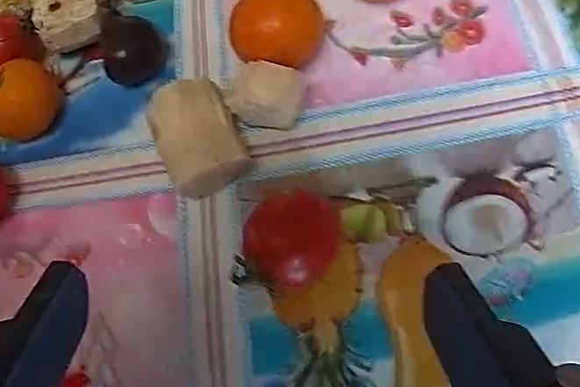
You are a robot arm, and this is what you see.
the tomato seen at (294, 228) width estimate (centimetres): 3.0
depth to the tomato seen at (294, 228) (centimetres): 16.2
